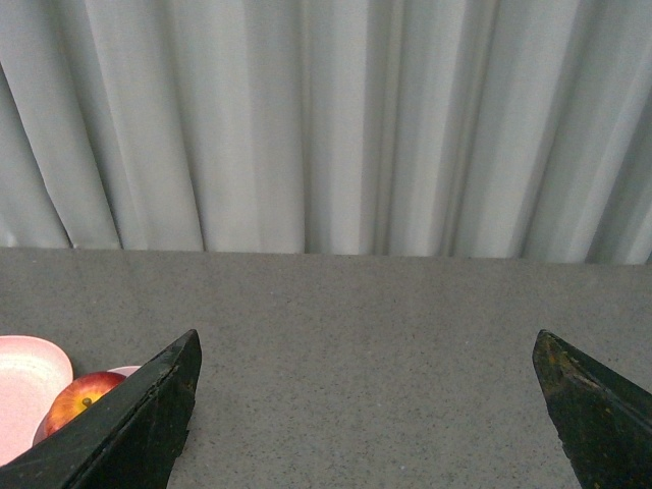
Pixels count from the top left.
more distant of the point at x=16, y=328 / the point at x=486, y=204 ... The point at x=486, y=204
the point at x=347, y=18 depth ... 20 in
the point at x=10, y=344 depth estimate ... 19 in
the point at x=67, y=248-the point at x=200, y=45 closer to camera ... The point at x=200, y=45
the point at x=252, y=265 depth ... 26 in
